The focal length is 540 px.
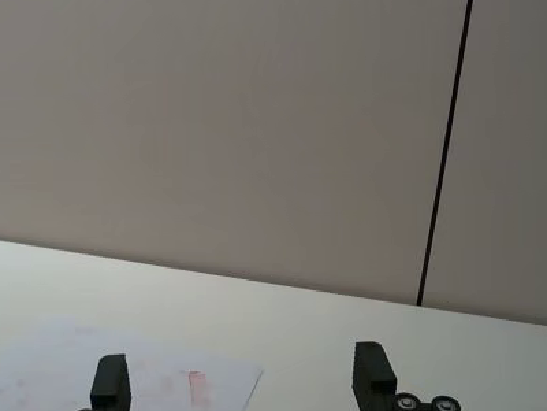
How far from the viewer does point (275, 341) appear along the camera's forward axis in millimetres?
478

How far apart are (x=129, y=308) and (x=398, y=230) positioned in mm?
274

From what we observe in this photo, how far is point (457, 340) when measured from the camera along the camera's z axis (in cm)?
49.7

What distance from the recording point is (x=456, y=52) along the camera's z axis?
475 mm

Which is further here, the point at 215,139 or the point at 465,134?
the point at 215,139

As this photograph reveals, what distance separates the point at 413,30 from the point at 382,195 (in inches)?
5.90

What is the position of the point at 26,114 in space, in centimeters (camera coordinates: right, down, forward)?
(-27.8, -10.3, 58.7)

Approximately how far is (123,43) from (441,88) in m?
0.305

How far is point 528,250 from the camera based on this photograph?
1.698 ft

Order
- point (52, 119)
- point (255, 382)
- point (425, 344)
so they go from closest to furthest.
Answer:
1. point (255, 382)
2. point (425, 344)
3. point (52, 119)

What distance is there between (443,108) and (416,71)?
0.041 m

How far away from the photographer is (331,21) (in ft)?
1.598

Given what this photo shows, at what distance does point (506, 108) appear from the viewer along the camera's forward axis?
18.95 inches

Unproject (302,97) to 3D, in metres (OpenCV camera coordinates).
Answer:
(0.027, -0.101, 0.515)

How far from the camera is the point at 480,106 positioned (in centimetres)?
48.5

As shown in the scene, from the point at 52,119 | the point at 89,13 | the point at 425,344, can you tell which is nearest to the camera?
the point at 425,344

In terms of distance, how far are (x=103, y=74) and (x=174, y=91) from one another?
0.264 ft

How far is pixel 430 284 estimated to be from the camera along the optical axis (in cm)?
55.0

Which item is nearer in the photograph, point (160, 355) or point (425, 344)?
point (160, 355)

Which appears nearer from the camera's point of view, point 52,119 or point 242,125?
point 242,125

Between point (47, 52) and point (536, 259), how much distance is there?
529mm

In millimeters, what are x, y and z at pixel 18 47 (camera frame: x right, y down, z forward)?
(-274, -170, 561)

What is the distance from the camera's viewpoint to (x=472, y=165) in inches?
19.81
